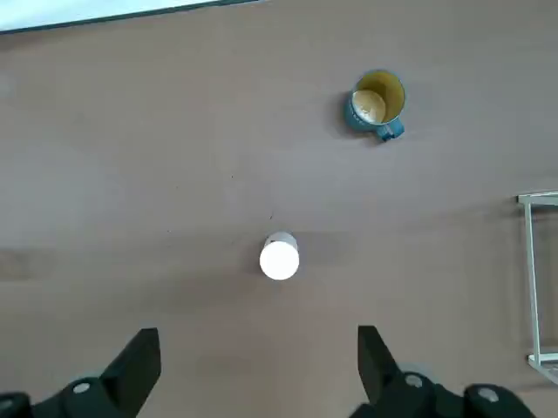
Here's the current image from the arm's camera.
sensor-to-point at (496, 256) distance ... 59.1 cm
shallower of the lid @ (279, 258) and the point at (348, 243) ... The lid @ (279, 258)
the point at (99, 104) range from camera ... 59.5 cm
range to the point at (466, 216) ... 58.8 cm
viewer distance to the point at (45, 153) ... 60.6 cm
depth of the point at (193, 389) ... 62.9 cm
